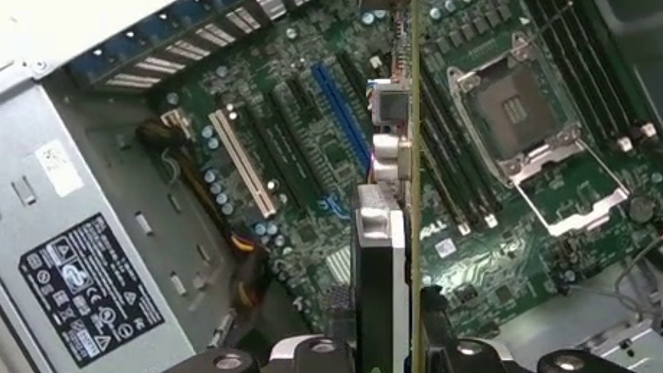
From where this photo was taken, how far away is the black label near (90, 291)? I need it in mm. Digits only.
282
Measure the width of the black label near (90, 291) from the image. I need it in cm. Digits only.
5.0
